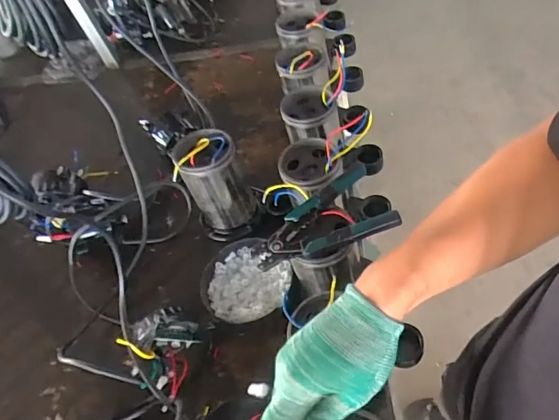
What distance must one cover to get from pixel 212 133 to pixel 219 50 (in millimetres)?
571

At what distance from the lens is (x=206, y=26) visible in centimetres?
124.0

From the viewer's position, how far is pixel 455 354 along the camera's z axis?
1.310 m

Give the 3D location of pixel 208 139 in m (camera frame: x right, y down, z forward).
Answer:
(-0.100, -0.109, 0.695)

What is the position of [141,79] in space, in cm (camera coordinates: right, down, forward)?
(-35.1, -35.0, 124.5)

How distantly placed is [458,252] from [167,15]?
3.610 ft

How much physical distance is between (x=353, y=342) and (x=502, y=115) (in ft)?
5.889

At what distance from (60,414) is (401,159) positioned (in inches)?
60.48

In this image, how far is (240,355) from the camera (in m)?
0.680

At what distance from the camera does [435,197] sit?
1.756m

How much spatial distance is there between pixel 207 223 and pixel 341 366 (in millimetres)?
492

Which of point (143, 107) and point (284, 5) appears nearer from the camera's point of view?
point (284, 5)

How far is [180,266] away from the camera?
0.791 metres

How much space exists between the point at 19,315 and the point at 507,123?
5.946ft

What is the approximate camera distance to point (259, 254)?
543 mm

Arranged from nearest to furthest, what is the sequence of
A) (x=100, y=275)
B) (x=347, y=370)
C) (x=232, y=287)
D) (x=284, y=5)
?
1. (x=347, y=370)
2. (x=232, y=287)
3. (x=100, y=275)
4. (x=284, y=5)

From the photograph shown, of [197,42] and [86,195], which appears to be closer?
[86,195]

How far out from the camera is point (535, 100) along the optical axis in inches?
68.51

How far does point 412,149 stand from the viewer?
184.1 cm

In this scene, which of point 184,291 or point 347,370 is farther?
point 184,291

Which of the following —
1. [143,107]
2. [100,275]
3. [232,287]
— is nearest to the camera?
[232,287]

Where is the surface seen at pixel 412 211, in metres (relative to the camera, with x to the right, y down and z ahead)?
(0.580, 0.005, 1.765)

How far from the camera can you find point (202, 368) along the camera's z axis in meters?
0.670
